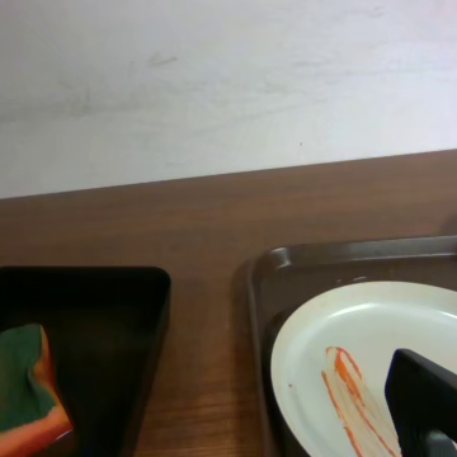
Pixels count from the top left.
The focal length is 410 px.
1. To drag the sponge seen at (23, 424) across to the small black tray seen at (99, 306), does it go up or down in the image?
up
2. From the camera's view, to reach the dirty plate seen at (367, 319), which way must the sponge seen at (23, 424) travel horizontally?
right
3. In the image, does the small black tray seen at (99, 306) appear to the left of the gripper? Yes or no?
yes
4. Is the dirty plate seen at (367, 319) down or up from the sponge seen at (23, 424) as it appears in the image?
up
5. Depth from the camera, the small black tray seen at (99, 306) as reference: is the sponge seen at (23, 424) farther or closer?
closer
